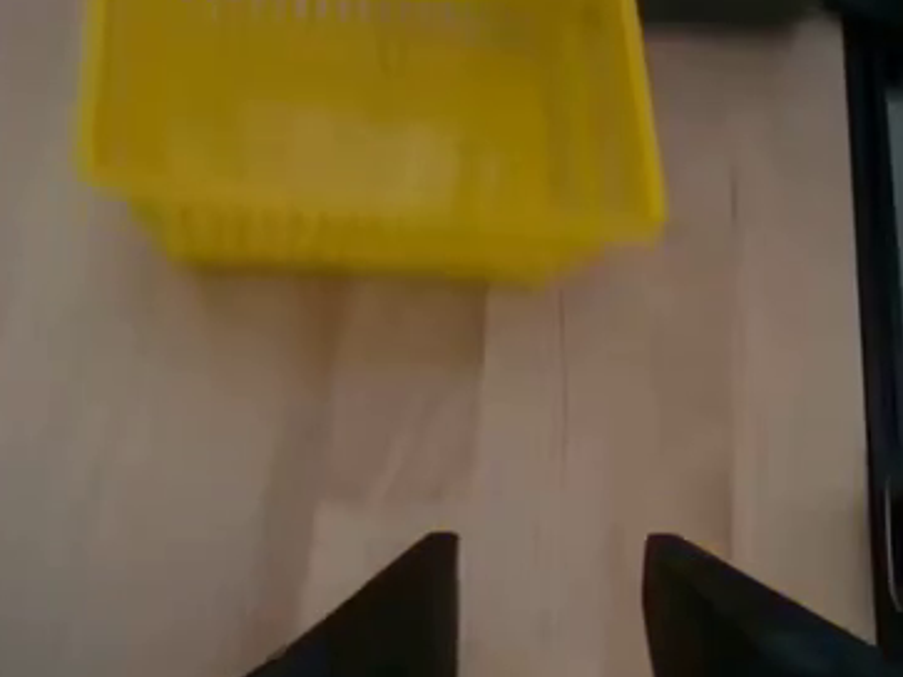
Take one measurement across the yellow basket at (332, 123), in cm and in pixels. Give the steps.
Actual size: about 15.6 cm
Edge pixels: (78, 131), (652, 131)
Size in pixels = 652 - 78 = 574 px
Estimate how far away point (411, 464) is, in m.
0.254
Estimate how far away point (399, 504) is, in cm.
24.9
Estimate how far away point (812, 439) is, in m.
0.300
